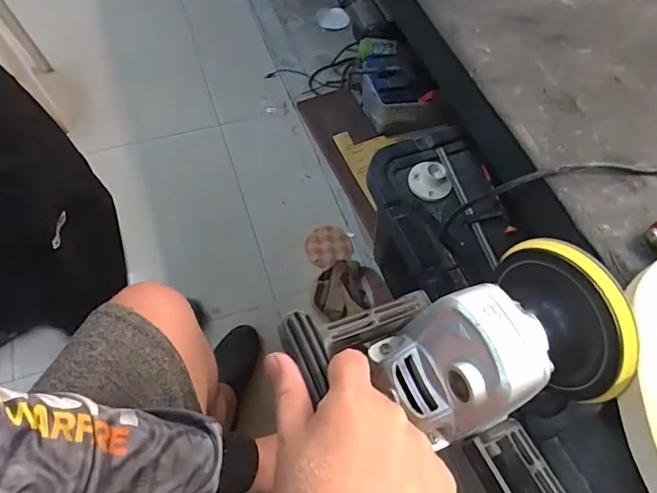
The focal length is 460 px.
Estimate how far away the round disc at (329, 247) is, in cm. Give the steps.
Edge pixels: (306, 255), (350, 238)
True size ≈ 12.5 cm
Size in the image = √((350 - 306)² + (255 - 238)²) = 47 px
Depth = focal length × true size / size in the image = 460 × 12.5 / 47 = 122.3 cm
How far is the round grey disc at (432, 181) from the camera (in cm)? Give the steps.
Edge pixels: (407, 181), (450, 181)
True size ≈ 8.1 cm
Size in the image = 450 - 407 = 43 px
Depth = focal length × true size / size in the image = 460 × 8.1 / 43 = 86.7 cm
